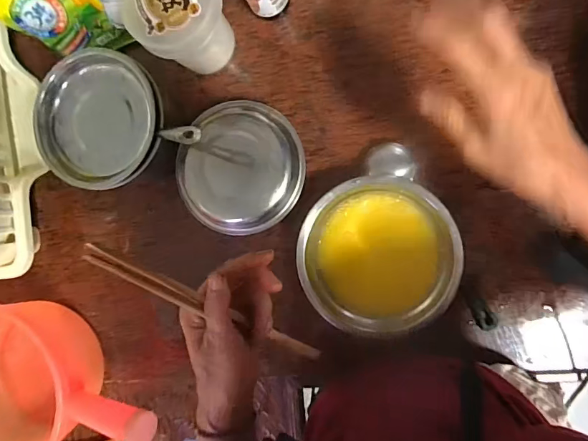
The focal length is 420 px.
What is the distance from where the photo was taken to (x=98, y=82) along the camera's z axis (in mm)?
481

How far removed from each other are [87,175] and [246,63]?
0.234m

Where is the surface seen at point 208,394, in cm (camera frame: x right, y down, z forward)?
(-6.5, 13.3, 32.1)

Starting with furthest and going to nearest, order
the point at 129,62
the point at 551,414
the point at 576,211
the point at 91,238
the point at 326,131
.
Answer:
the point at 91,238, the point at 326,131, the point at 129,62, the point at 551,414, the point at 576,211

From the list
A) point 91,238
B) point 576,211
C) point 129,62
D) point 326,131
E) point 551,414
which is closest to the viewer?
point 576,211

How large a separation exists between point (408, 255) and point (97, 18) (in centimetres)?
48.1

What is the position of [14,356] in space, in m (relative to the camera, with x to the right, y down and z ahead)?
(-0.383, 0.188, 0.591)

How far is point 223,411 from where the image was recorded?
0.321 meters

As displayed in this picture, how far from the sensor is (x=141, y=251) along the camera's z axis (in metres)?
0.653

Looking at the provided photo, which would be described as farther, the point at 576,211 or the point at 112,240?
the point at 112,240

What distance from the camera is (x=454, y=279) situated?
44.4cm

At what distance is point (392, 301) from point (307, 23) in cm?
35.8

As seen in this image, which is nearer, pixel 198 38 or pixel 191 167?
pixel 198 38

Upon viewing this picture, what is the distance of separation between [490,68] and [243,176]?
0.337 m

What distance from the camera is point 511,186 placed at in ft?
0.927

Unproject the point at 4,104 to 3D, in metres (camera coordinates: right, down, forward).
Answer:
(-0.372, -0.149, 0.555)

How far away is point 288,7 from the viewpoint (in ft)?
1.737

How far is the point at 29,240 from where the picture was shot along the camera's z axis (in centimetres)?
54.2

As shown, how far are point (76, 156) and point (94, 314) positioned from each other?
0.770 ft

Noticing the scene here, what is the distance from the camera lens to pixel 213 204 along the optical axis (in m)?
0.500

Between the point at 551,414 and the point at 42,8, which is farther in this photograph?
the point at 42,8

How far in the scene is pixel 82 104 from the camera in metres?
0.487
